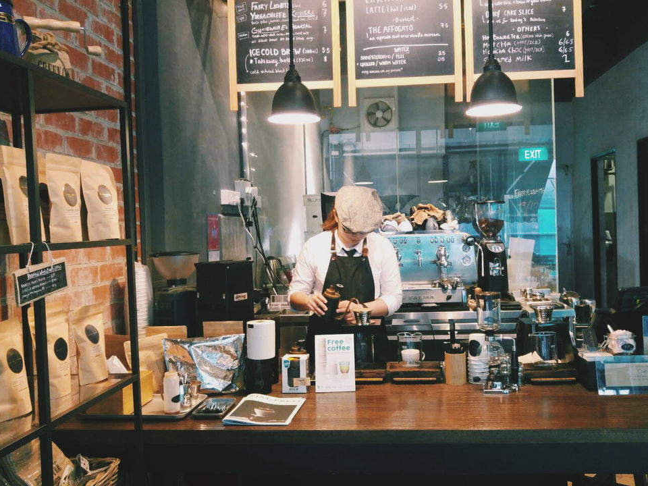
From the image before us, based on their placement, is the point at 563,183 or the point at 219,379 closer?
the point at 219,379

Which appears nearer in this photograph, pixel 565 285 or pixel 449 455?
pixel 449 455

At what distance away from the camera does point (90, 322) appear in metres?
1.82

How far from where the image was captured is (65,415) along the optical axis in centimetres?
148

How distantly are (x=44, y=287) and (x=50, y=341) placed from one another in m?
0.31

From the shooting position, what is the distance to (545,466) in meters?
1.73

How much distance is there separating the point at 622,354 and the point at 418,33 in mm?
2196

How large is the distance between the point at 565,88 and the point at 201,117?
623 centimetres

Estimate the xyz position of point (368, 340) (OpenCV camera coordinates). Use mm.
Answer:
(187, 411, 2328)

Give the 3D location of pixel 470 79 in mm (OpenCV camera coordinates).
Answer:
(892, -998, 3341)

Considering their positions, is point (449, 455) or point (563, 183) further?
point (563, 183)

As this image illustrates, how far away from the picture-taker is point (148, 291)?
275cm

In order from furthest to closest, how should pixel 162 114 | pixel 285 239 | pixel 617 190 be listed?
1. pixel 617 190
2. pixel 285 239
3. pixel 162 114

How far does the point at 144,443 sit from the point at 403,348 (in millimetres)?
1072

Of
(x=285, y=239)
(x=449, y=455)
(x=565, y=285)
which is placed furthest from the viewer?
(x=565, y=285)

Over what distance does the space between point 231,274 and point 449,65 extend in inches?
70.8

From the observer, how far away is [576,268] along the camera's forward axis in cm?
818

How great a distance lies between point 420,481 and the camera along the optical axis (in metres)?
2.31

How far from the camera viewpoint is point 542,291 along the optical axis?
13.3ft

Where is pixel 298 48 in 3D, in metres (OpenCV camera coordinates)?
(-0.15, -1.19, 3.41)

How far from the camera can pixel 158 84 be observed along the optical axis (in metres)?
3.07

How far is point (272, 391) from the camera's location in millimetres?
2201

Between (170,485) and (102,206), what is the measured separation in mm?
995
